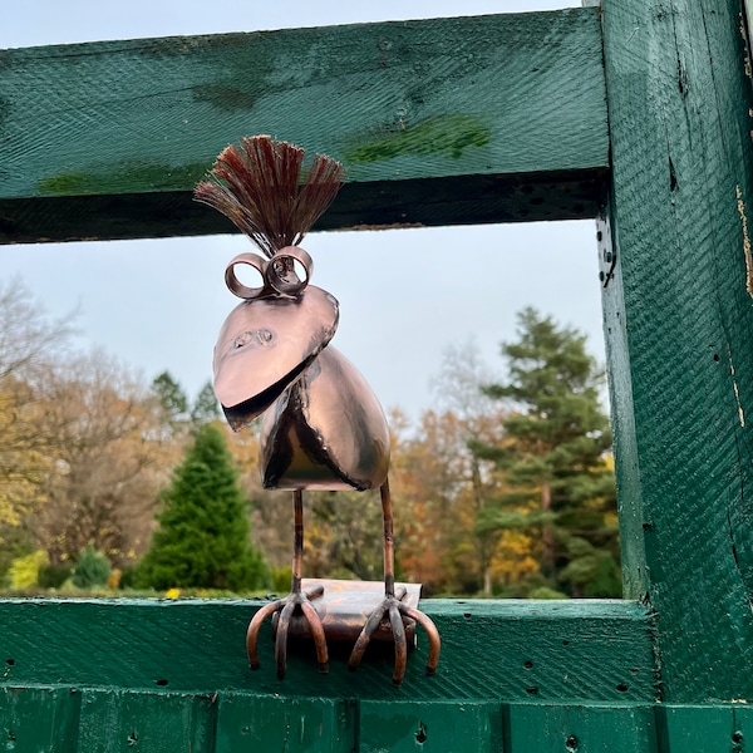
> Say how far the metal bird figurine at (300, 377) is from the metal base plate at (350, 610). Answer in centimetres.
19.7 centimeters
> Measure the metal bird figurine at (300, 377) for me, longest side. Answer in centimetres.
34.6 centimeters
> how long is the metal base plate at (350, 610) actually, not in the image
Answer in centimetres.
10.5 centimeters
